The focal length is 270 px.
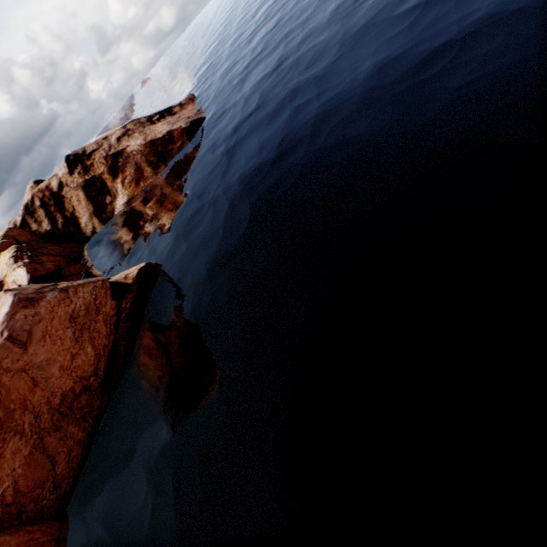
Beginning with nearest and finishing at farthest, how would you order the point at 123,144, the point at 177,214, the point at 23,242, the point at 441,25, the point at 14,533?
the point at 14,533 < the point at 441,25 < the point at 177,214 < the point at 123,144 < the point at 23,242

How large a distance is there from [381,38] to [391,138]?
12.8 metres

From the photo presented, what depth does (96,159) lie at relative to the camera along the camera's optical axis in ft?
139

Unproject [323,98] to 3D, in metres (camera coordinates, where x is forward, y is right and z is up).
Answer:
(21.67, 3.96, 13.85)

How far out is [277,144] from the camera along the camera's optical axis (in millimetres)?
22359

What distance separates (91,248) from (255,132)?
33529 millimetres

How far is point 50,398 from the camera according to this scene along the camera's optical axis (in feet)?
49.8

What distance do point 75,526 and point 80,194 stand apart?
44.8 m

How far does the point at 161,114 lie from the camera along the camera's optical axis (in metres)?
49.6

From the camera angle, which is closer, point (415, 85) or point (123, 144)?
point (415, 85)

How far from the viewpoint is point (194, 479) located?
1127 centimetres

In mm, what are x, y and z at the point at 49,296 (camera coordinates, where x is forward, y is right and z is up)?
(15148, -12426, -1254)

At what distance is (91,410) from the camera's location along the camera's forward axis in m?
16.8

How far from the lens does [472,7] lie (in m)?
16.1

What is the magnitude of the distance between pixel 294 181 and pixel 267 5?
225 feet

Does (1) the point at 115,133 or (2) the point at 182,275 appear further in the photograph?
(1) the point at 115,133

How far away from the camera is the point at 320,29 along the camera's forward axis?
3056 centimetres

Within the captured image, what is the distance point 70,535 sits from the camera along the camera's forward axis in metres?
14.0

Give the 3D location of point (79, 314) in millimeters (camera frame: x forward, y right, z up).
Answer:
(16062, -11369, -2434)

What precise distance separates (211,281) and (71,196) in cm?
4170

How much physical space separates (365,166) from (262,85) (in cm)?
2566

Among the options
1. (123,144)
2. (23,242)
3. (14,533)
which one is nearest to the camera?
(14,533)

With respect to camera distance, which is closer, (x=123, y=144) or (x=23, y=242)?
(x=123, y=144)
